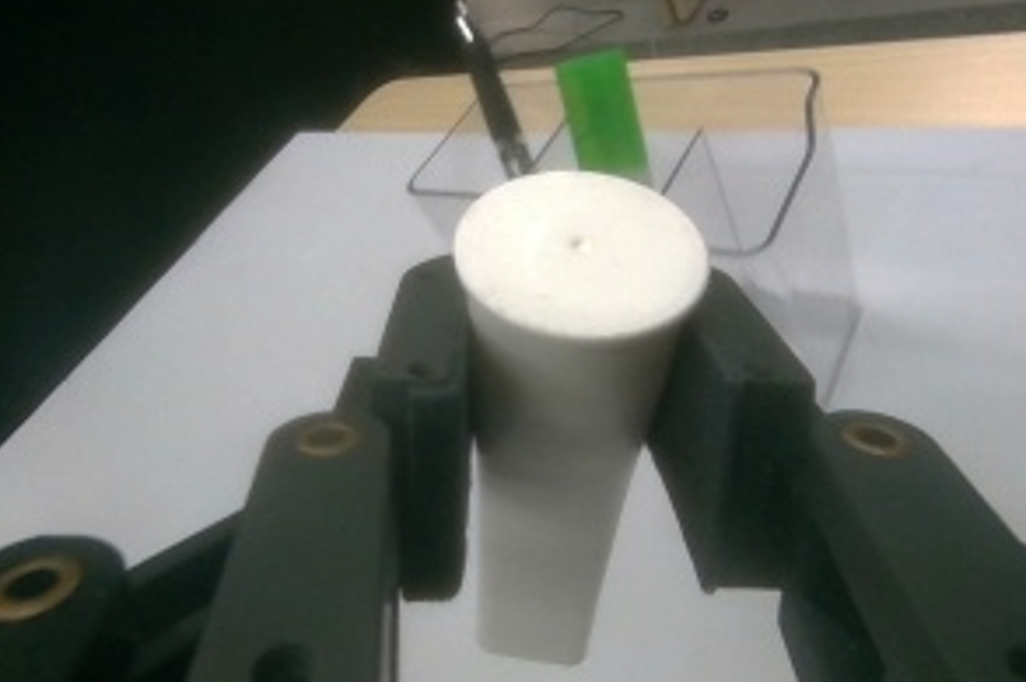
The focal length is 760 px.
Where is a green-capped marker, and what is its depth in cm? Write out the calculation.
Location: (600, 103)
Edge pixels: (572, 129), (634, 115)
Apparent span = sqrt((634 - 572)^2 + (129 - 115)^2) = 64 px
Actual span ≈ 2.1 cm
Depth = focal length * actual span / apparent span = 760 * 2.1 / 64 = 24.9 cm
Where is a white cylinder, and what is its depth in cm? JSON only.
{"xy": [579, 250], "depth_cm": 8.6}
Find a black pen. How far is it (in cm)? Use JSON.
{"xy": [502, 120], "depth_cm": 28.8}
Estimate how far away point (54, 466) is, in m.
0.423
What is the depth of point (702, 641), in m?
0.222
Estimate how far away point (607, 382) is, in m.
0.081
